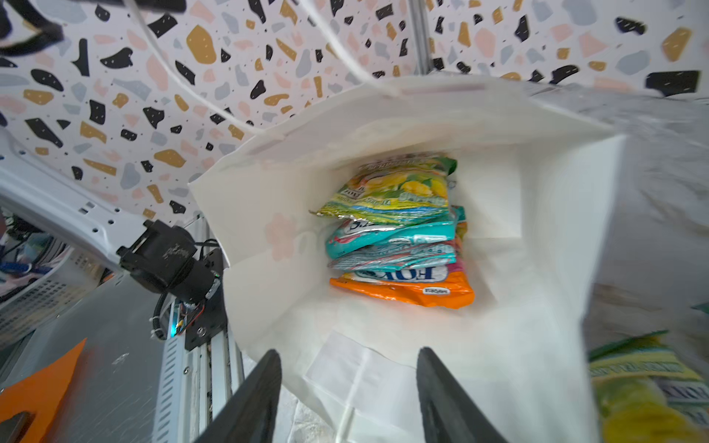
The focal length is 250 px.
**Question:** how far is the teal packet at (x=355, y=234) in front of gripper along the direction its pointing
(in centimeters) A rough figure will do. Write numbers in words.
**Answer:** seventeen centimetres

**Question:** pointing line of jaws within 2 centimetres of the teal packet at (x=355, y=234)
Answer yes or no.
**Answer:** no

